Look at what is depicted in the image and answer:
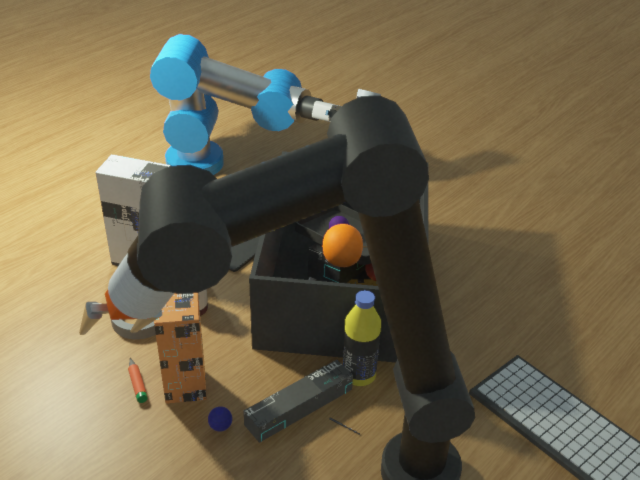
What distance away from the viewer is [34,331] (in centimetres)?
151.8

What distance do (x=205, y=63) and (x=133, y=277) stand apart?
3.284 feet

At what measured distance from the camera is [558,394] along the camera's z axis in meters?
1.406

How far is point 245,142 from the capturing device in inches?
80.52

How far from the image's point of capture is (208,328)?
1.534m

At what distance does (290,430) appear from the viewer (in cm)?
135.4

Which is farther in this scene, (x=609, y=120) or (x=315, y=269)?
(x=609, y=120)

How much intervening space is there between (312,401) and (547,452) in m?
0.385

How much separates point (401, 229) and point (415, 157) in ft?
0.353

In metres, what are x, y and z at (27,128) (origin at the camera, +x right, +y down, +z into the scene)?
(-0.733, -0.279, 2.073)

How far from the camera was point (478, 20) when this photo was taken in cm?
265.5

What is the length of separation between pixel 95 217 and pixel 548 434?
103.4cm

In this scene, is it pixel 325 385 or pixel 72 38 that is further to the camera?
pixel 72 38

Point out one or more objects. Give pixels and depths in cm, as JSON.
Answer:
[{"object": "bottle", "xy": [362, 340], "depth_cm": 136.4}]

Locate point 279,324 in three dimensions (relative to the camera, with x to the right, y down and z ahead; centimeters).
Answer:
(-7.1, 14.8, 144.9)

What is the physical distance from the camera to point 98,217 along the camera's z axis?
1.792 m

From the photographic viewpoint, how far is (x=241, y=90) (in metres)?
1.837

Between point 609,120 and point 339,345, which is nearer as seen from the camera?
point 339,345
